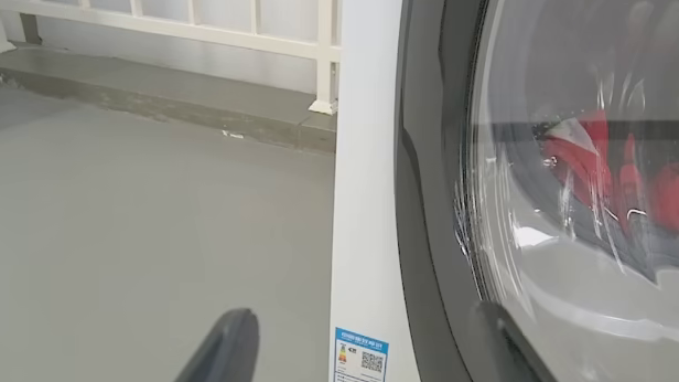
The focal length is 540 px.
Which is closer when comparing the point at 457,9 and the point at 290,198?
the point at 457,9

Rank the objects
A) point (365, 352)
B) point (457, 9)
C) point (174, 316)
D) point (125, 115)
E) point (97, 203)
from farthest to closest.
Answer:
point (125, 115) → point (97, 203) → point (174, 316) → point (365, 352) → point (457, 9)

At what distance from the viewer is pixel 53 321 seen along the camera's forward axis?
2.421 ft

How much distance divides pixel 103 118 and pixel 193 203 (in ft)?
1.669

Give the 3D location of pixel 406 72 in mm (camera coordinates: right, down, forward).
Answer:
(48, -84, 393)

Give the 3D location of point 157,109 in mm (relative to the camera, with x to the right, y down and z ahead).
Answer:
(-442, -194, 1368)

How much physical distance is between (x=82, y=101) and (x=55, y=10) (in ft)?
0.762

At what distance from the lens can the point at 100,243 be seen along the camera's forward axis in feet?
2.993

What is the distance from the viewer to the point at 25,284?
810 mm

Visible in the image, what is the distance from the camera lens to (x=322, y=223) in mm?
986

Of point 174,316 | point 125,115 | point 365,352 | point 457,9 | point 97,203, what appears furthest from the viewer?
point 125,115

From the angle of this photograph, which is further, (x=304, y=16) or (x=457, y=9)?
(x=304, y=16)

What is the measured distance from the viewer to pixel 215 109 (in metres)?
1.313

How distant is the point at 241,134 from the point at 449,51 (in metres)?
0.996

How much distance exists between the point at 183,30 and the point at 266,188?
48.6cm

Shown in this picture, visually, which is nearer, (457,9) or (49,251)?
(457,9)

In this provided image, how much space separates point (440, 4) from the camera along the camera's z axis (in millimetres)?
368

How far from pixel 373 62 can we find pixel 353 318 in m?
0.267

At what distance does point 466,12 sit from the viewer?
0.370 metres

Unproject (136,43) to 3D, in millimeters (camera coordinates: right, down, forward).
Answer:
(-531, -383, 1484)

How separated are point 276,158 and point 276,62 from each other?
289mm

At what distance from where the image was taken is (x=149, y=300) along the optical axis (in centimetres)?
78.6

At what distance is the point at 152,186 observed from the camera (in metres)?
1.101
